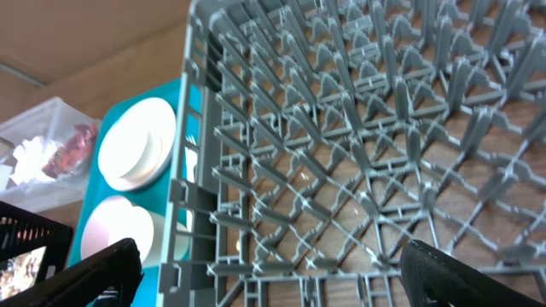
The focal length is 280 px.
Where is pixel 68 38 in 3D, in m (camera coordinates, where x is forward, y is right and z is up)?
(0.685, -0.504, 0.283)

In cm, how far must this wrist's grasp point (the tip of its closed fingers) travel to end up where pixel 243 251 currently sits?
27.0

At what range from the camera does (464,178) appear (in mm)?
280

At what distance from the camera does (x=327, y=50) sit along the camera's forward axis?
1.288ft

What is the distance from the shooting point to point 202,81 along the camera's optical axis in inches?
16.52

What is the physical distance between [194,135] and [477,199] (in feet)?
1.33

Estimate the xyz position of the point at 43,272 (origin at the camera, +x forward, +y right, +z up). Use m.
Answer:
(0.495, -0.410, -0.217)

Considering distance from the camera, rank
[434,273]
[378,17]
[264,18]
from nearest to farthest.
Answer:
[434,273] → [378,17] → [264,18]

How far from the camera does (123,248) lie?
3.37 inches

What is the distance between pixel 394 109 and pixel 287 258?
0.22 m

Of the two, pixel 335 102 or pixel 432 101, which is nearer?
pixel 432 101

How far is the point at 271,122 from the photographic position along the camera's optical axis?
399mm

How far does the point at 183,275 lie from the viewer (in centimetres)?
30.5

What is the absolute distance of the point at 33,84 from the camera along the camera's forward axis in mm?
859

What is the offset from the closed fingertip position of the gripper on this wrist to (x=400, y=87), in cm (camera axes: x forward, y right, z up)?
(17.1, 12.6, 9.7)

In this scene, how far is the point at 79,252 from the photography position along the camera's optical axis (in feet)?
1.62

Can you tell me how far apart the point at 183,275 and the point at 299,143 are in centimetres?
21.0

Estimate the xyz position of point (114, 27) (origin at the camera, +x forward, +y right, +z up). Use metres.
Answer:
(0.652, -0.370, 0.296)

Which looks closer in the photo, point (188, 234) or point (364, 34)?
point (188, 234)

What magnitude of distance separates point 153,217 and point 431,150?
34.0 centimetres

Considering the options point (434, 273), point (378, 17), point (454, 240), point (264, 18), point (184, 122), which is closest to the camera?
point (434, 273)

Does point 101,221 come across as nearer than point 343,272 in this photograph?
No

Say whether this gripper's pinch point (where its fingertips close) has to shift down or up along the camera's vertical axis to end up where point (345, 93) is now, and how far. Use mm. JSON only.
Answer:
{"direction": "up", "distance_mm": 94}

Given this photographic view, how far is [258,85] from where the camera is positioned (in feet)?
1.11

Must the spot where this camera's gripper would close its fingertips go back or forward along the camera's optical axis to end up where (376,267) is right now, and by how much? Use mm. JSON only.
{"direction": "forward", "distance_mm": 186}

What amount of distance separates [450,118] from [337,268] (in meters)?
0.21

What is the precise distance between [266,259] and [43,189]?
0.51 meters
